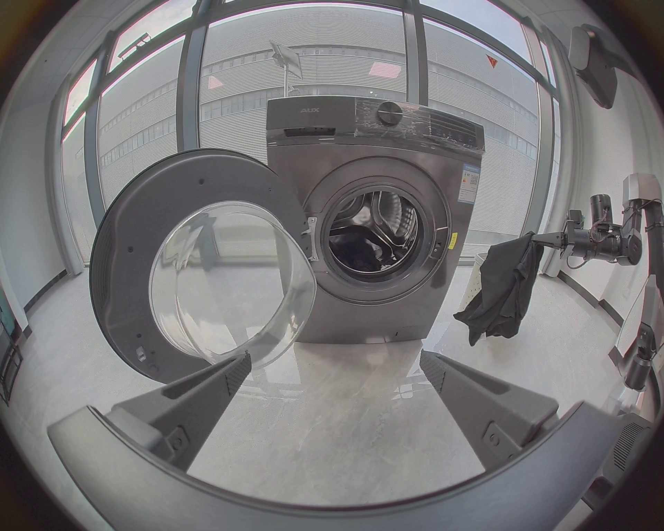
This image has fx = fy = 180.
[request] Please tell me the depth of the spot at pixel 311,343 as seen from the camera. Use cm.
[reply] 71.8 cm
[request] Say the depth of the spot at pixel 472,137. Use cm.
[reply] 33.5 cm
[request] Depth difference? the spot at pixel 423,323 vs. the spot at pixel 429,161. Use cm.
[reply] 27.4 cm
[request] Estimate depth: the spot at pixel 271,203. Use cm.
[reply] 31.9 cm
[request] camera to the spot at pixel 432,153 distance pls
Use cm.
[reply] 37.1 cm
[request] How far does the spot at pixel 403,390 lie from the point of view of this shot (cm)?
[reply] 53.5 cm
